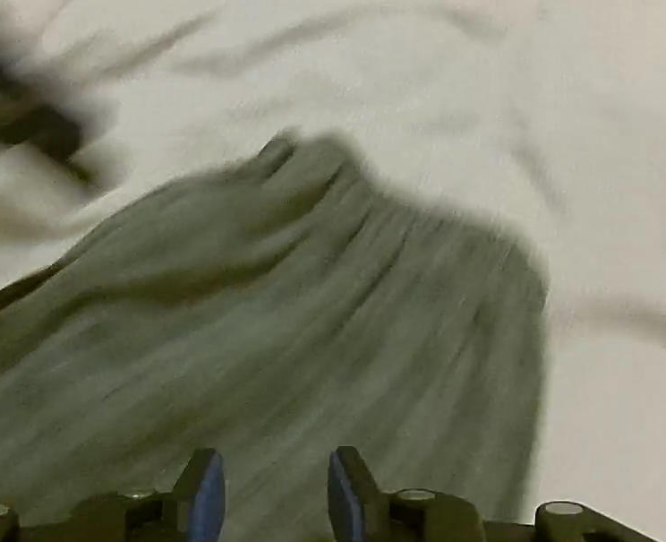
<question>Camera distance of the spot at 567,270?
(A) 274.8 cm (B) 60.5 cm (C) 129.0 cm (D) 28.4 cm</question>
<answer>D</answer>
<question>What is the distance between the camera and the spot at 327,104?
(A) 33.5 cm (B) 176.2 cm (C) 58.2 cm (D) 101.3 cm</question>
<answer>A</answer>
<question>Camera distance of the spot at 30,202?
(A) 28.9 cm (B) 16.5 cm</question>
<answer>A</answer>
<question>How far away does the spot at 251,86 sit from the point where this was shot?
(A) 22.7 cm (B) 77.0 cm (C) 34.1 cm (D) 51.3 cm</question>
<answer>C</answer>
